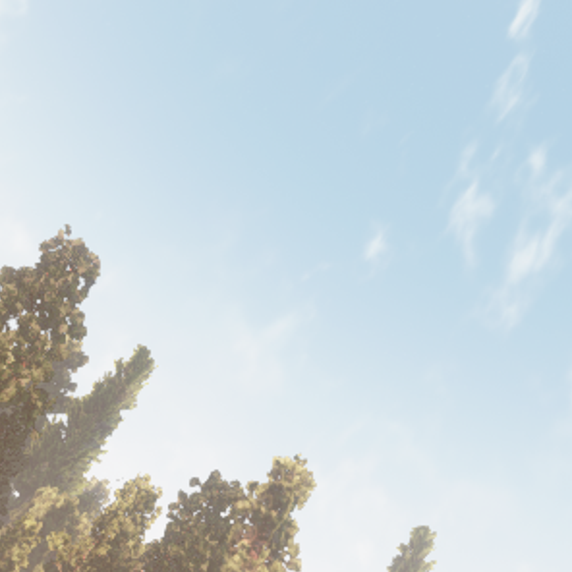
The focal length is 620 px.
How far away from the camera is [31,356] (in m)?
72.6

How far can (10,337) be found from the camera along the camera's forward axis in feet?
228

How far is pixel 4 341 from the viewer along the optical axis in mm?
68985

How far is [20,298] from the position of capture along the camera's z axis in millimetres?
73766
